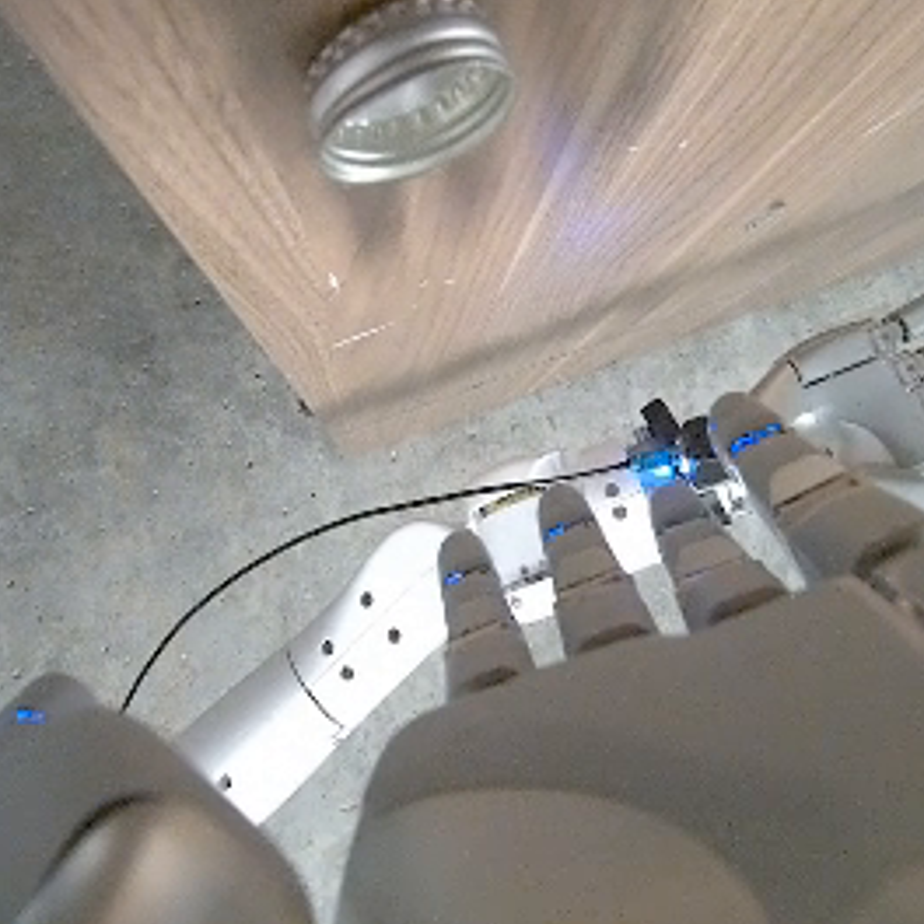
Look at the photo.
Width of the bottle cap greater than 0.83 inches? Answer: yes
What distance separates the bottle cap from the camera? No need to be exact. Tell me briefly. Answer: The range from the camera to the bottle cap is 5 inches.
